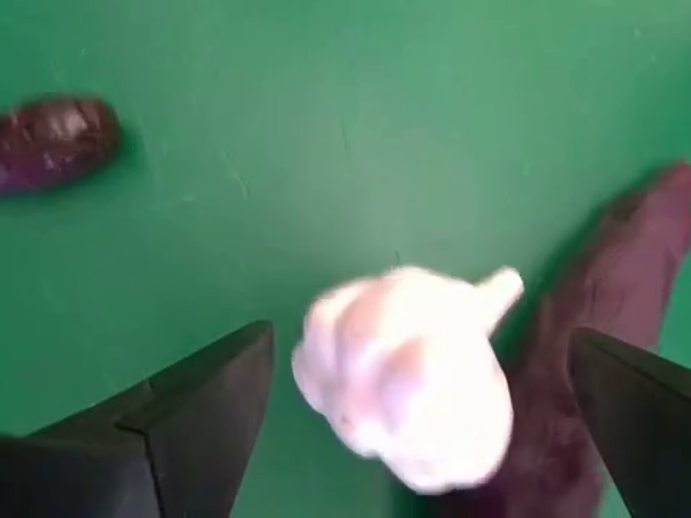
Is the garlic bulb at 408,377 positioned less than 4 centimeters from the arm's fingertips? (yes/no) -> yes
